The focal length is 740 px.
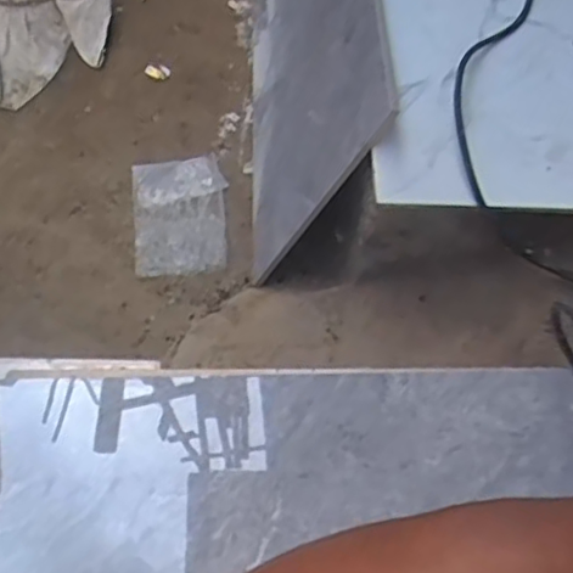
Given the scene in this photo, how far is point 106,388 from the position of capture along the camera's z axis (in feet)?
1.783

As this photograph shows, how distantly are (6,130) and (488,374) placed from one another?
722 millimetres

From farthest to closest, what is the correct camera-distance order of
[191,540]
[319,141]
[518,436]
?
[319,141]
[518,436]
[191,540]

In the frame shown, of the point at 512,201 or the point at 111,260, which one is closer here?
the point at 512,201

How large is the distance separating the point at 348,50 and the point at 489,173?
0.204 metres

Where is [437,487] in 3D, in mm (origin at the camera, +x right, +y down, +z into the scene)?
(105, 140, 531)

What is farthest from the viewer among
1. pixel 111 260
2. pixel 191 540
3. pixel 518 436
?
pixel 111 260

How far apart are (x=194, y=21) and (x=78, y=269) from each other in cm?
48.0

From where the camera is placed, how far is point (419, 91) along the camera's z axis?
700 millimetres

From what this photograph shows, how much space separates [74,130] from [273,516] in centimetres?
66.3

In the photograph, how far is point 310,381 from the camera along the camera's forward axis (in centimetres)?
56.5

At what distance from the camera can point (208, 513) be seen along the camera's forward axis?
20.10 inches

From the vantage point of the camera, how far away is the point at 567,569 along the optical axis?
279 millimetres

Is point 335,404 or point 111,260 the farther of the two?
point 111,260

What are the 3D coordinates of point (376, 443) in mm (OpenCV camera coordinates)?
(64, 113, 543)

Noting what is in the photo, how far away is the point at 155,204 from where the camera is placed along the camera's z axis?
930 millimetres

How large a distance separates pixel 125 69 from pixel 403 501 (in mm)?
775

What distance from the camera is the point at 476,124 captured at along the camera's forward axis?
684 mm

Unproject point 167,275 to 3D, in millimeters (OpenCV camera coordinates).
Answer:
(-142, -14, 872)

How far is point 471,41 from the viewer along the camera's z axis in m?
0.740

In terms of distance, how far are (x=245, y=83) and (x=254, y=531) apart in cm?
70.8

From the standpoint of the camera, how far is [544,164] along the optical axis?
676mm

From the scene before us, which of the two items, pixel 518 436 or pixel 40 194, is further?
pixel 40 194
